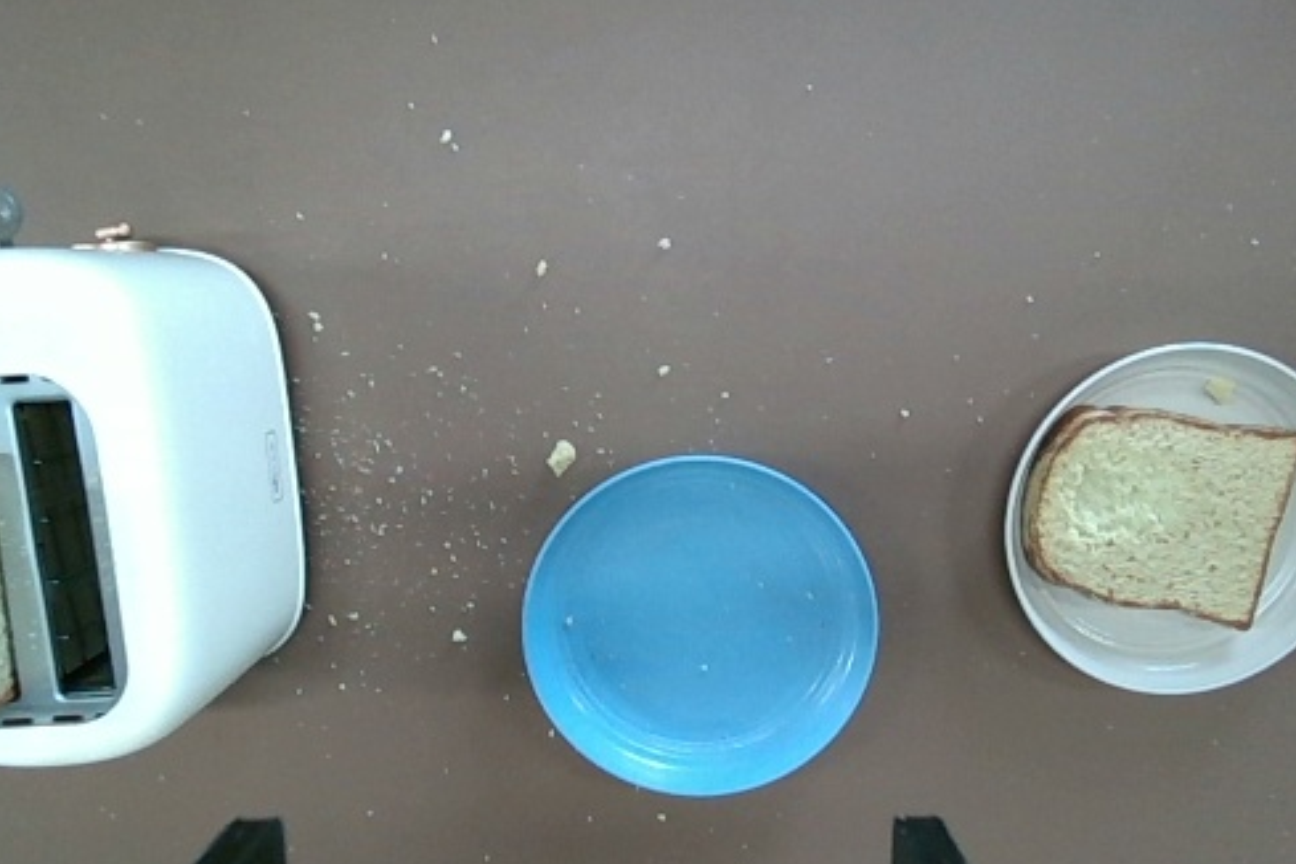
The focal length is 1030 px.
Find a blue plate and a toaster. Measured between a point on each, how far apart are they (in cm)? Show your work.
Blue plate: pixel (698, 632), depth ≈ 58.9 cm
Toaster: pixel (109, 367), depth ≈ 41.2 cm
Gap across the image ≈ 28.0 cm
Depth gap = 58.9 - 41.2 = 17.7 cm
Straight-line distance = sqrt(gap across the image^2 + depth gap^2) = sqrt(28.0^2 + 17.7^2) = 33.1 cm
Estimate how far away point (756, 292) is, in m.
0.564
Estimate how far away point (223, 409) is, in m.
0.484
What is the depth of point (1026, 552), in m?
0.568
